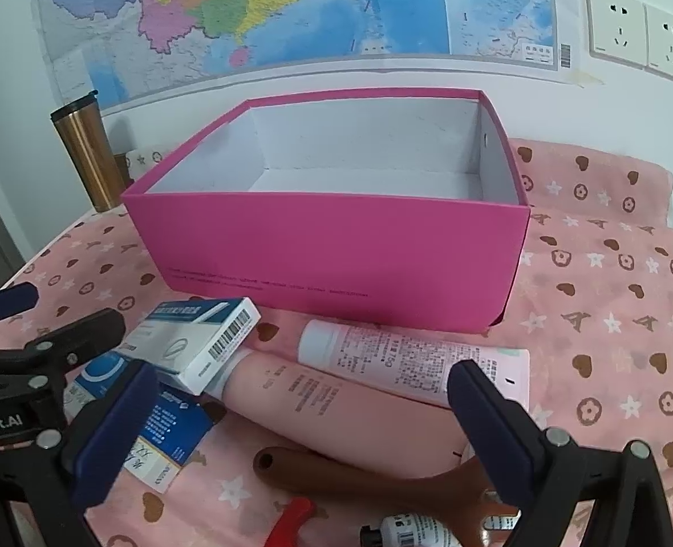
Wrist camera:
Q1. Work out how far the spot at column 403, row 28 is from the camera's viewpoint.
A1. 32.5 centimeters, roughly.

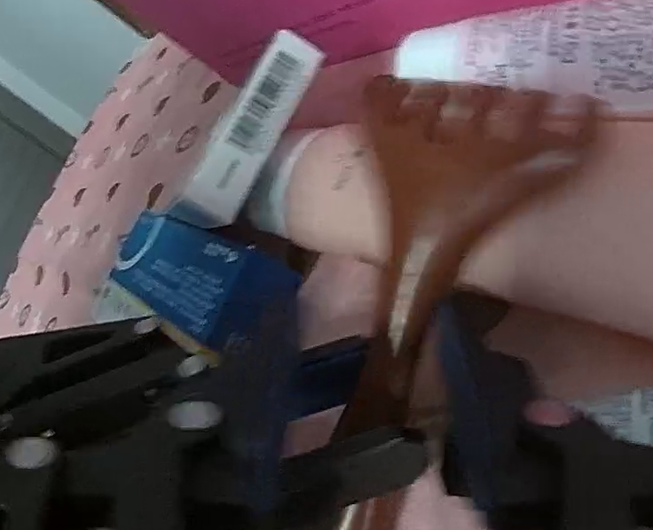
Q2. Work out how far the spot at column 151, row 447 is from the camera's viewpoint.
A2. 7.5 centimeters, roughly.

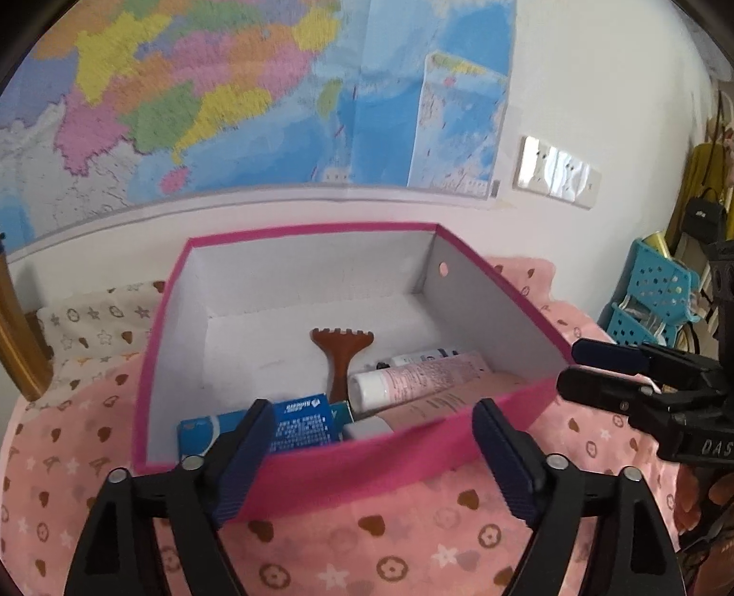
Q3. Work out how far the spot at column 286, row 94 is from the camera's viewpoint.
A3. 24.5 centimeters, roughly.

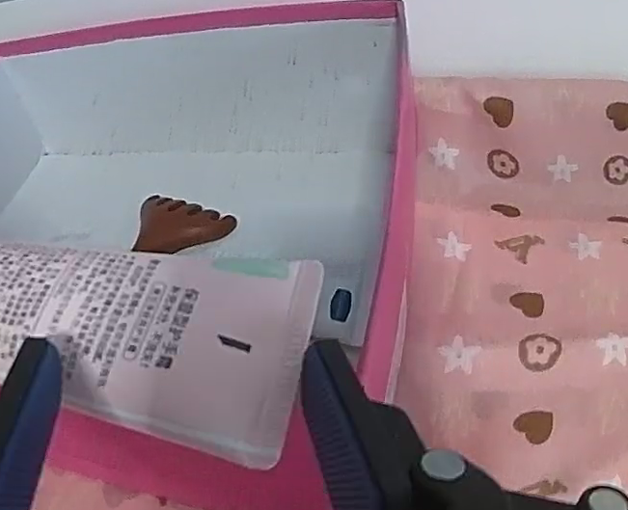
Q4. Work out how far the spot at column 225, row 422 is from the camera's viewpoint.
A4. 11.6 centimeters, roughly.

